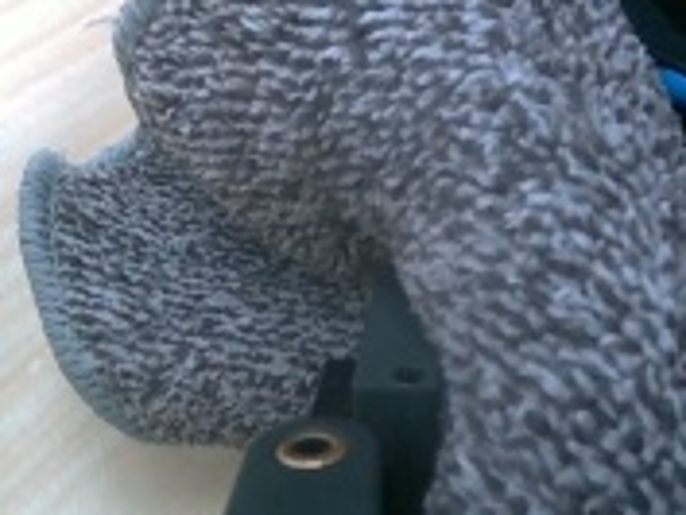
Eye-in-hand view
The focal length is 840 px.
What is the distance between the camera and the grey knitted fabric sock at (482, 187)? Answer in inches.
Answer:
3.2 inches.
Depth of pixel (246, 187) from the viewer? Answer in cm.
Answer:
10.4 centimetres.
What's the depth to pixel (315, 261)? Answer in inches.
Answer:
4.4 inches.
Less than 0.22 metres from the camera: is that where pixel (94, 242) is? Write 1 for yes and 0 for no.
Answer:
1
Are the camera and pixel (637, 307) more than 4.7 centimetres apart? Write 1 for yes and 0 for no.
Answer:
1
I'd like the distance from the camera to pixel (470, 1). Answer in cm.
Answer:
8.6 centimetres.
